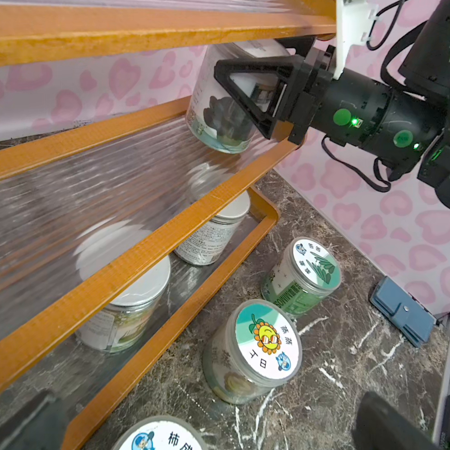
The estimated length of the sunflower jar at (x=251, y=354) is 0.11m.
Looking through the camera, the sunflower jar at (x=251, y=354) is about 0.30m away.
